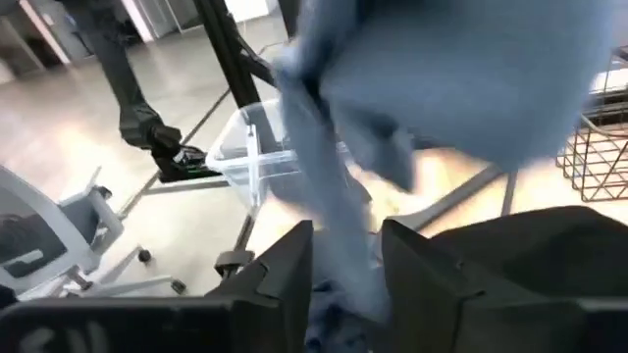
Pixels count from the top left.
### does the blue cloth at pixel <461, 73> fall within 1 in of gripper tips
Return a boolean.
false

